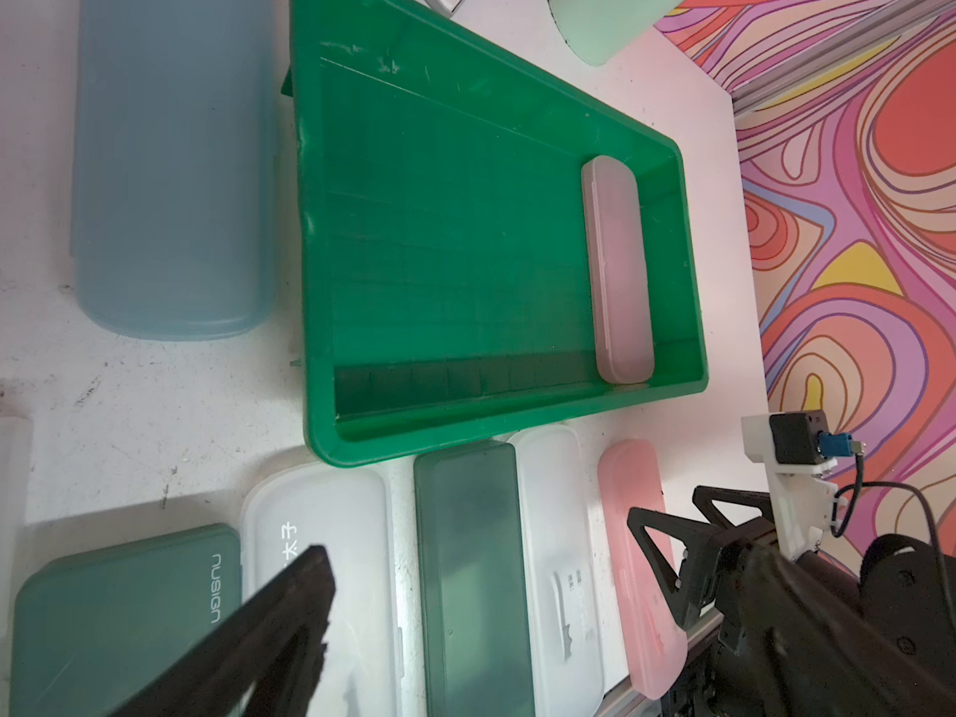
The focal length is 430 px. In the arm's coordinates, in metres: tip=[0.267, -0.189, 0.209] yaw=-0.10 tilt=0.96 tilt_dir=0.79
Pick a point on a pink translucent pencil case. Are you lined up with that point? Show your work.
Pink translucent pencil case: at (608, 181)
Going straight down, the gripper lands at: (311, 491)
Offset right in the picture ≈ 0.245 m
Offset up in the picture ≈ 0.259 m
Picture right, in the arm's axes = (cos(yaw), sin(yaw)) = (cos(-0.10), sin(-0.10)) = (0.995, -0.100)
Picture up, in the arm's axes = (-sin(yaw), cos(yaw)) = (0.100, 0.995)
Move = offset right × picture right + offset up × picture up = 0.245 × (0.995, -0.100) + 0.259 × (0.100, 0.995) = (0.270, 0.233) m
New position = tip + move = (0.267, -0.189) + (0.270, 0.233) = (0.537, 0.044) m
Distance to move = √(0.270² + 0.233²) = 0.357 m
Lined up (within 0.02 m)? 0.357 ≥ 0.02, so no
